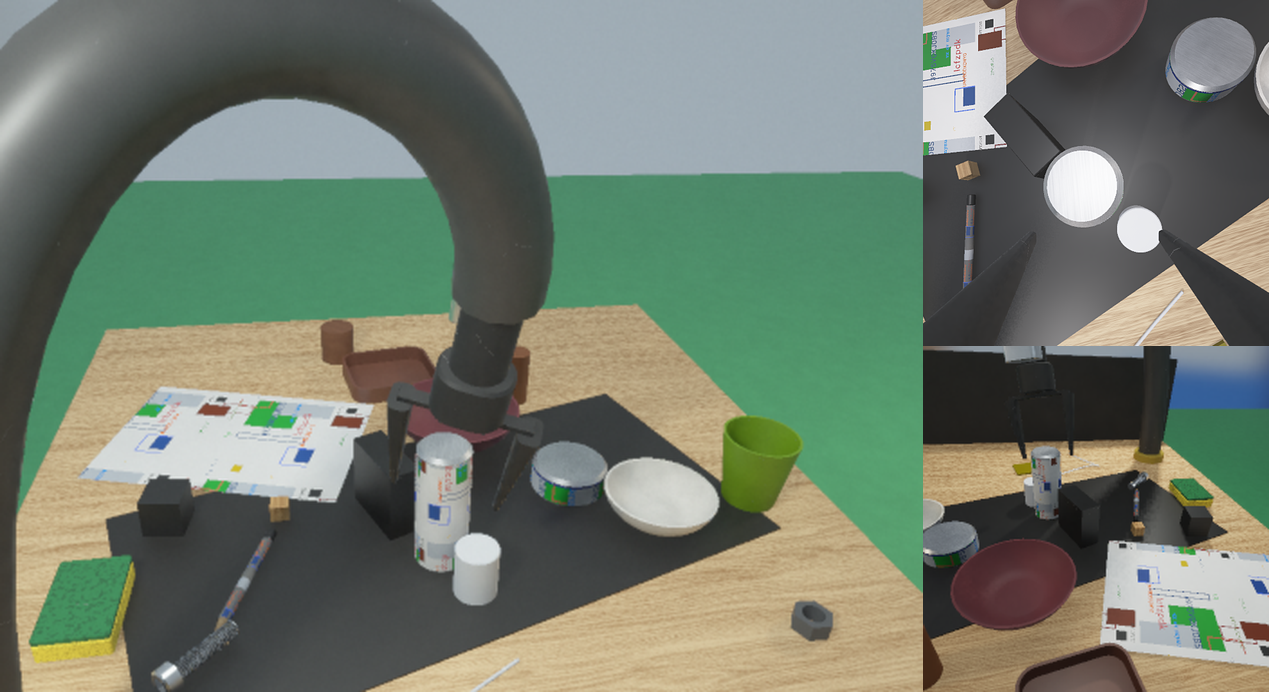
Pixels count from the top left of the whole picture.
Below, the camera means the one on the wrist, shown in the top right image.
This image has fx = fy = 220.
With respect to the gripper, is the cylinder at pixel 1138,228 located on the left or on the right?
Right, judging by the image.
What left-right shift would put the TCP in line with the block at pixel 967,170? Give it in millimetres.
That's 161 millimetres left.
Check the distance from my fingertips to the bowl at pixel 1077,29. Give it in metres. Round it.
0.28 metres, roughly.
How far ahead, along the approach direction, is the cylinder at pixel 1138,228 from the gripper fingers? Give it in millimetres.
About 47 millimetres.
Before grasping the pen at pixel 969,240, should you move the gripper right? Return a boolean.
false
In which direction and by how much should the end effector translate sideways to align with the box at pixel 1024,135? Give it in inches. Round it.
3 inches left, more or less.
